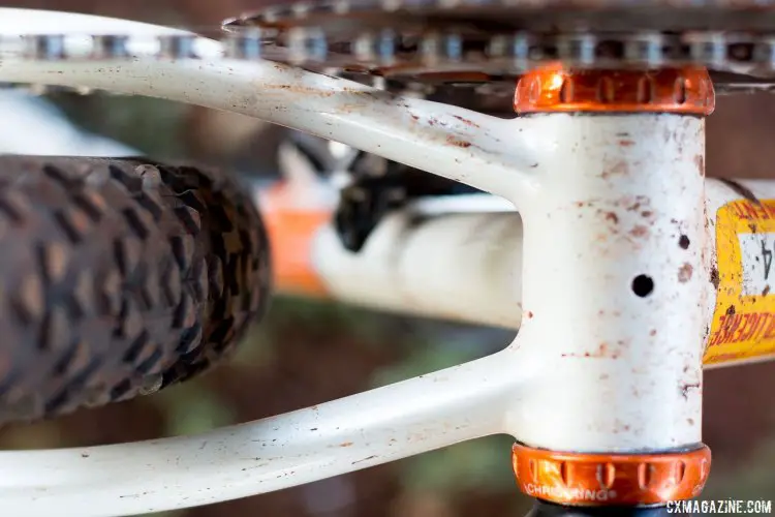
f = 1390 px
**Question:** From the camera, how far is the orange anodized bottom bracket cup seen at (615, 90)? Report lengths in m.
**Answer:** 0.287 m.

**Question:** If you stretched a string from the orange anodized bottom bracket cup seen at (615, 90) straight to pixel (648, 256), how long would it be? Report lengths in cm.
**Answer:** 3.5 cm.

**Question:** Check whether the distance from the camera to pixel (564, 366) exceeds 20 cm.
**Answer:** Yes.

